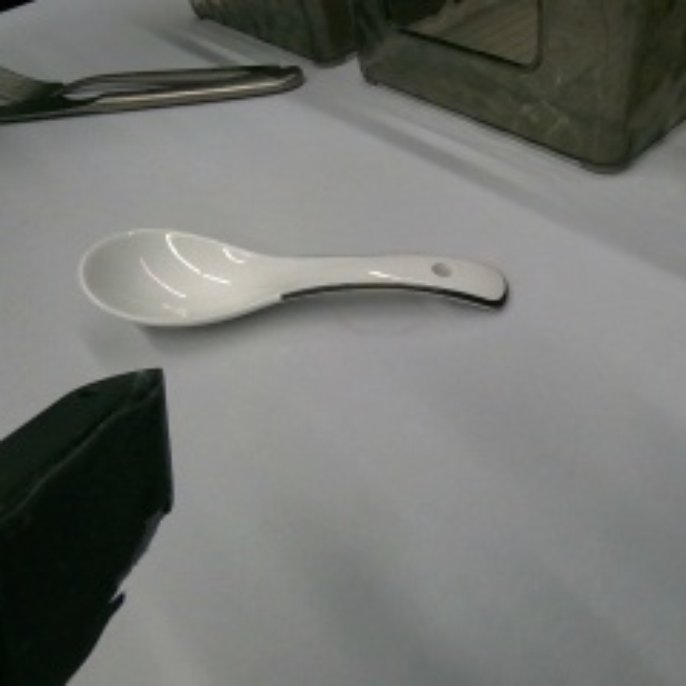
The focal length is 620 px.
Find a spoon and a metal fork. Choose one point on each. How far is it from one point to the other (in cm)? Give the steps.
Spoon: pixel (164, 278), depth ≈ 20.8 cm
Metal fork: pixel (12, 87), depth ≈ 35.9 cm
Offset in the image plane ≈ 19.4 cm
Depth offset = 35.9 − 20.8 = 15.1 cm
Straight-line distance = √(offset in the image plane² + depth offset²) = √(19.4² + 15.1²) = 24.6 cm
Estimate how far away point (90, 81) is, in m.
0.345
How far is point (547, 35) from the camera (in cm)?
21.1
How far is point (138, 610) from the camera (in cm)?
14.4
